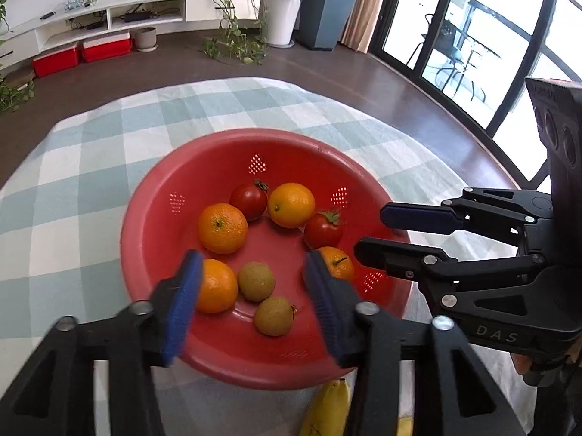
<question>Is this statement true or false: the orange at (221, 221) is not to the right of the yellow banana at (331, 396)?</question>
<answer>true</answer>
<question>If the orange at (221, 221) were slid straight toward the yellow banana, would it move left or right across the image?</question>
<answer>right</answer>
<question>After turning the picture upside down, would the orange at (221, 221) end up nearer the top edge than the yellow banana?</question>
<answer>no</answer>
<question>Measured horizontally, which side edge of the photo is a longer distance from the red perforated plastic bowl at (200, 175): left or right?</question>
<answer>right</answer>
<question>Of the red tomato at (250, 198) and the yellow banana, is the yellow banana the one that isn't nearer the camera?</question>
<answer>no</answer>
<question>Moving sideways at a steady speed, the red perforated plastic bowl at (200, 175) would exit the picture quickest by heading which way, left or right?</question>
<answer>left</answer>
